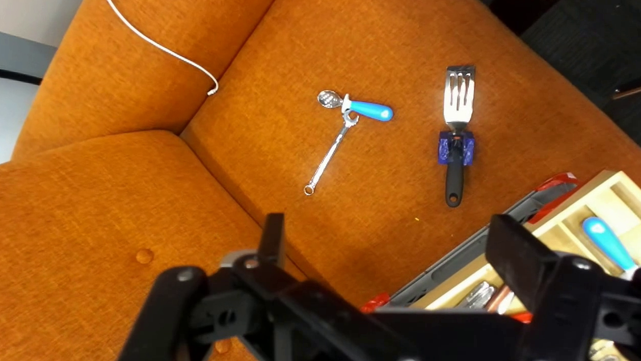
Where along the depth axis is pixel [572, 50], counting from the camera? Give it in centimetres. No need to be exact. 99 cm.
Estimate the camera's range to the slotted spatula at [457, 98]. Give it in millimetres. 607 mm.
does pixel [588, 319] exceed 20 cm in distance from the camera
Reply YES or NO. NO.
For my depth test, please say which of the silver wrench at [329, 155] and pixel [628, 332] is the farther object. The silver wrench at [329, 155].
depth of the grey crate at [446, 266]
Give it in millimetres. 633 mm.
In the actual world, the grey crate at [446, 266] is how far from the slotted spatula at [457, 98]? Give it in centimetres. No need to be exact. 28 cm.
